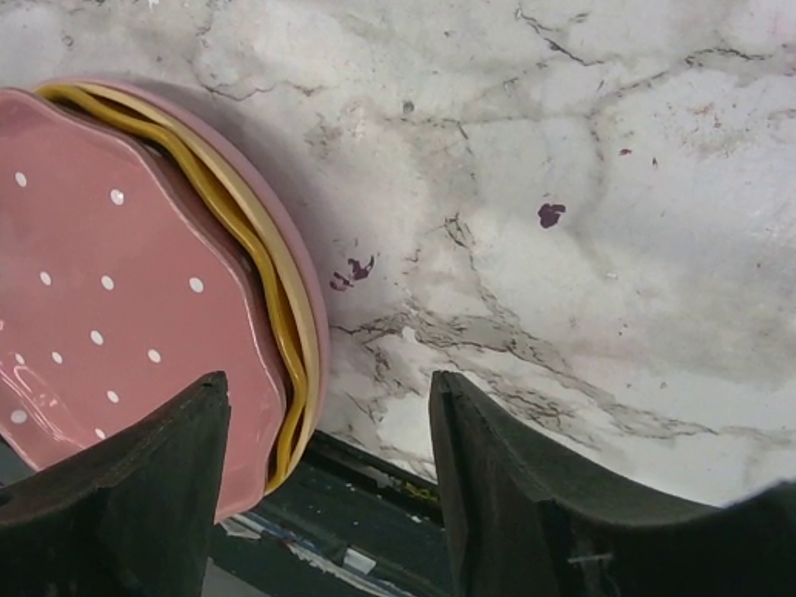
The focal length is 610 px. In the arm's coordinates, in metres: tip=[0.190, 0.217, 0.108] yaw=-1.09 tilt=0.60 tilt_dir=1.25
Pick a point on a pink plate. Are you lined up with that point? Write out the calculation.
Pink plate: pixel (85, 291)
Spot straight below the gripper: (451, 257)
Error right in the image ≈ -0.140 m
Error up in the image ≈ -0.017 m
Image right, in the arm's axes = (cos(yaw), sin(yaw)) = (cos(-1.09), sin(-1.09)) = (0.462, -0.887)
Image up, in the arm's axes = (-sin(yaw), cos(yaw)) = (0.887, 0.462)
Move = error right * image right + error up * image up = -0.140 * (0.462, -0.887) + (-0.017) * (0.887, 0.462) = (-0.080, 0.116) m
Goal = tip + move = (0.190, 0.217) + (-0.080, 0.116) = (0.110, 0.333) m
Length of the move = sqrt((-0.080)^2 + 0.116^2) = 0.141 m
Lined up (within 0.02 m)? 0.141 >= 0.02, so no
